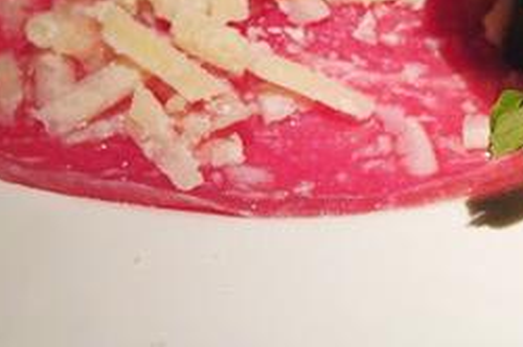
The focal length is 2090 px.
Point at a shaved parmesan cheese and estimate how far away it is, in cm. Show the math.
Location: (157, 57)
Edge pixels: (103, 17), (214, 95)
Apparent size = sqrt((214 - 103)**2 + (95 - 17)**2) = 136 px
Physical size ~ 1.9 cm
Depth = focal length * physical size / apparent size = 2090 * 1.9 / 136 = 29.2 cm
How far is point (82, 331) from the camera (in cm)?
26.2
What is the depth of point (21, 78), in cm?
30.5
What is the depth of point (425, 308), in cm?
25.9
